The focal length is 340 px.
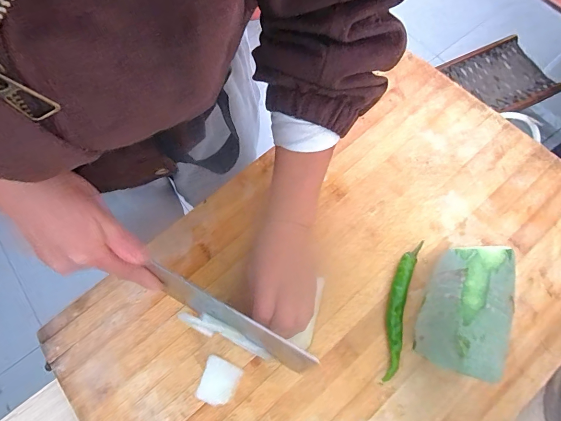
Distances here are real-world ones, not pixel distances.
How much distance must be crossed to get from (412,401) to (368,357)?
52mm

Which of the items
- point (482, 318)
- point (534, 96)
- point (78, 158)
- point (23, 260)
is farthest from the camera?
point (23, 260)

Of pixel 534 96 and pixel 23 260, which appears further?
pixel 23 260

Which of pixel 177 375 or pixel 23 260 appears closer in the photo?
pixel 177 375

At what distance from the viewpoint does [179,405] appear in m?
0.32

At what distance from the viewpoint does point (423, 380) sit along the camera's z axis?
318 millimetres

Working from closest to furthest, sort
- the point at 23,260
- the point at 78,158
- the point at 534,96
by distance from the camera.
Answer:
the point at 78,158 < the point at 534,96 < the point at 23,260

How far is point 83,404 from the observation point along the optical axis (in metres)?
0.33

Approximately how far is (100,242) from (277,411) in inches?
8.71

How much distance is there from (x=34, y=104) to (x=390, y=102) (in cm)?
38.0

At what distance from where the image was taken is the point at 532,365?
324 mm

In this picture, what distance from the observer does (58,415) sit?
0.34 metres

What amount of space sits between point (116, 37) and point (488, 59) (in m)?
1.19

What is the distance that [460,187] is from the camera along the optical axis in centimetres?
38.5

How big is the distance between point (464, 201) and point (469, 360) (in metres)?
0.18

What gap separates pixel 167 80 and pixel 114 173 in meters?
0.19

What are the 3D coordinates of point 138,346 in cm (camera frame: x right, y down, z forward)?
(-14.5, 14.0, 34.3)

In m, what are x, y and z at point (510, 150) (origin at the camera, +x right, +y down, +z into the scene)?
(0.270, -0.071, 0.394)

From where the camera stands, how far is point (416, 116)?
1.357 feet

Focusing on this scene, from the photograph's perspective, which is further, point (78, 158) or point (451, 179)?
point (451, 179)

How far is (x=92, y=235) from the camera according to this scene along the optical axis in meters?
0.25

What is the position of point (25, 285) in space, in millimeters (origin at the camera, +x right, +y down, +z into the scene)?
(-856, 250, 1127)

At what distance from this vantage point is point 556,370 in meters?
0.32
